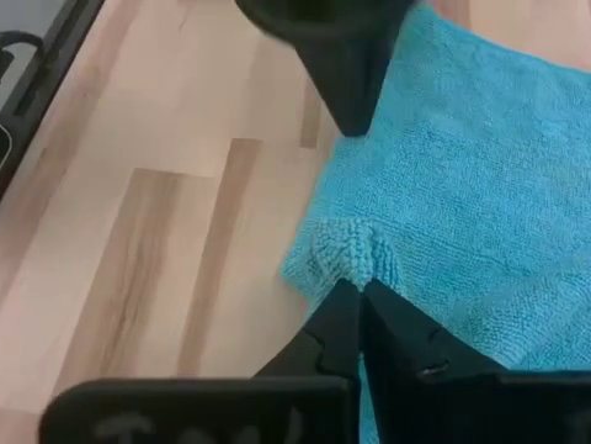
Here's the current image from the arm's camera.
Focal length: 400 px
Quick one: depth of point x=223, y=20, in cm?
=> Its depth is about 24.9 cm.
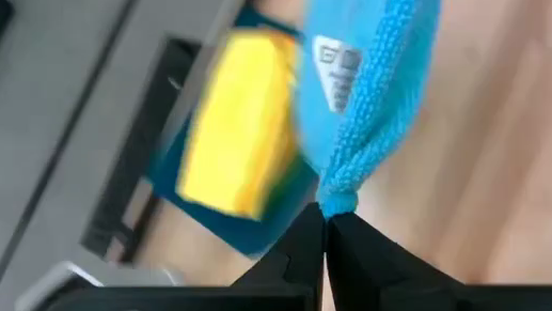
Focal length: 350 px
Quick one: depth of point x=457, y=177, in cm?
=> Its depth is about 36.8 cm.
